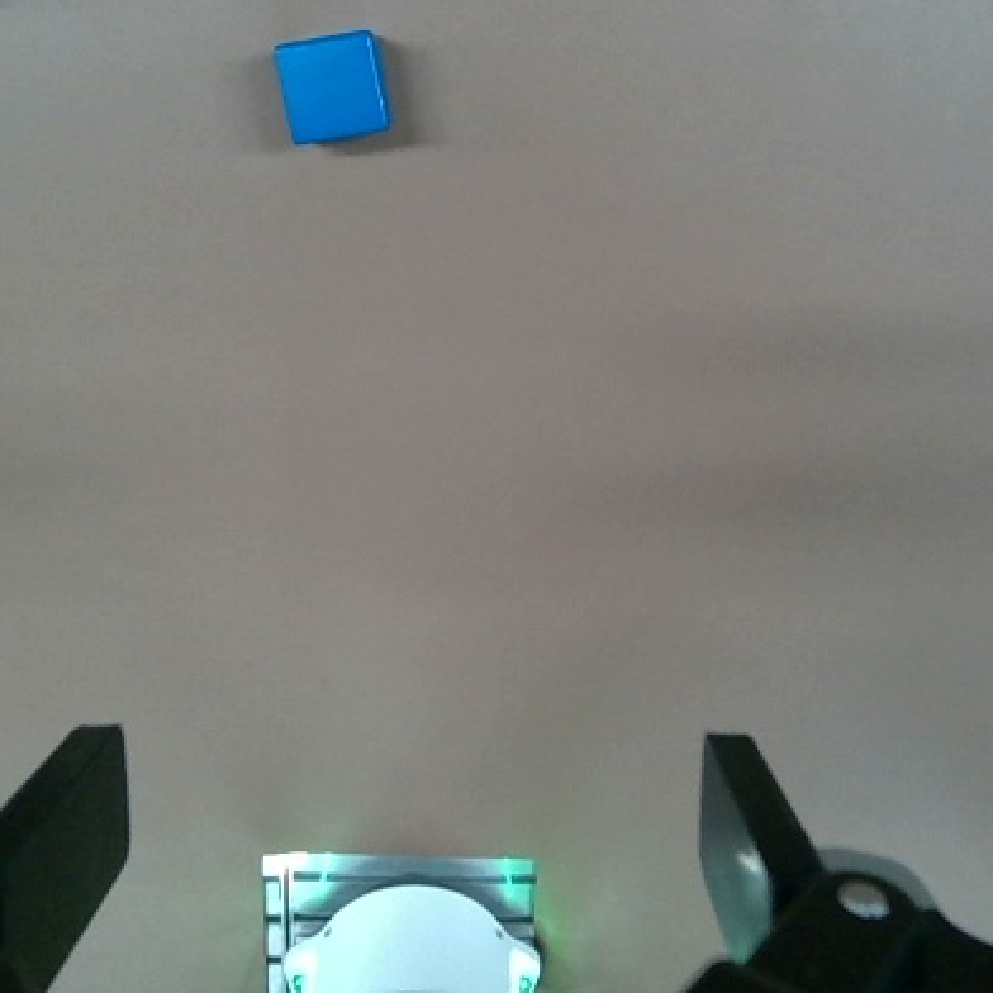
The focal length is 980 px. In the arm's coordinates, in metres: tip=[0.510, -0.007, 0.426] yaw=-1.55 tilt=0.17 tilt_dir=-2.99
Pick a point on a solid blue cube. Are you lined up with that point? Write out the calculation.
Solid blue cube: pixel (335, 92)
Going straight down, the gripper lands at: (446, 293)
Offset right in the image: about -0.053 m
Offset up in the image: about 0.113 m
Image right, in the arm's axes = (cos(yaw), sin(yaw)) = (cos(-1.55), sin(-1.55)) = (0.021, -1.000)
Image up, in the arm's axes = (-sin(yaw), cos(yaw)) = (1.000, 0.021)
Move = offset right * image right + offset up * image up = -0.053 * (0.021, -1.000) + 0.113 * (1.000, 0.021) = (0.112, 0.055) m
Goal = tip + move = (0.510, -0.007) + (0.112, 0.055) = (0.622, 0.048) m
Length of the move = sqrt(0.112^2 + 0.055^2) = 0.125 m
Lined up (within 0.02 m)? 0.125 >= 0.02, so no
